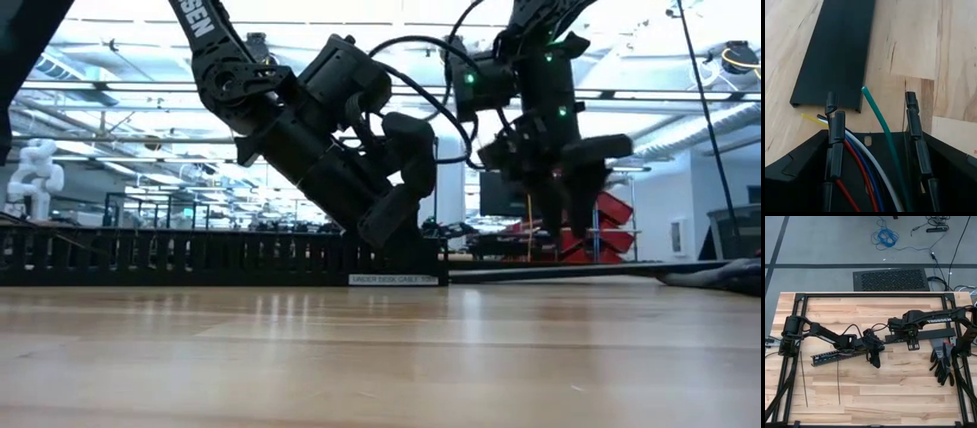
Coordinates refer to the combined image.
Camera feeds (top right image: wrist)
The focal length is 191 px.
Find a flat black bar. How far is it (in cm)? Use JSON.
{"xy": [837, 53], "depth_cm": 15.5}
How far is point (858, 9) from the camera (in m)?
0.181
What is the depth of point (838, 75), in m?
0.142
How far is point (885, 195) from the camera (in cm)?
9.5
